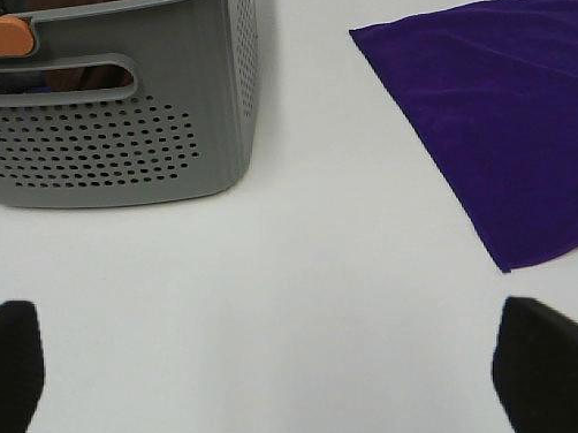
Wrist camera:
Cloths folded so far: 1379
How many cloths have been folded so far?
So far, 1379 cloths have been folded.
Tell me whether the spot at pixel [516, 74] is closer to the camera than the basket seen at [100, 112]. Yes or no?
No
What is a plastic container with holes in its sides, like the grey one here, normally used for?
It is normally used for storing or carrying things.
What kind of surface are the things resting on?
A plain white tabletop
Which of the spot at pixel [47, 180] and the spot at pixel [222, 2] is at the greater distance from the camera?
spot at pixel [47, 180]
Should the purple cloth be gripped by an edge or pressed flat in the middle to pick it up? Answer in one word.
Edge
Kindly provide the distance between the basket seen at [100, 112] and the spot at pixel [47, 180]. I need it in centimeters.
9.5
